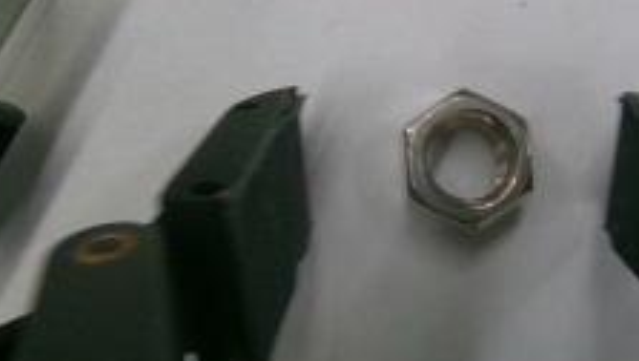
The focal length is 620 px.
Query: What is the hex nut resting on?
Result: The hex nut is resting on a plain white surface.
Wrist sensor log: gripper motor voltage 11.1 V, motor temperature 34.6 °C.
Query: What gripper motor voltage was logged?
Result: The logged gripper motor voltage was 11.1 V.
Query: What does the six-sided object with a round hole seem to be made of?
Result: Shiny, silvery metal
Query: Check which of the spot at pixel (216,227) and the spot at pixel (425,136) is farther from the camera.
Result: The spot at pixel (425,136).
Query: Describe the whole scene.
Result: A silver hex nut lies on a pale, plain surface. Dark gripper parts reach in from the left, one with a brass-coloured ring, and another dark piece shows at the right edge. The image is a little blurry.
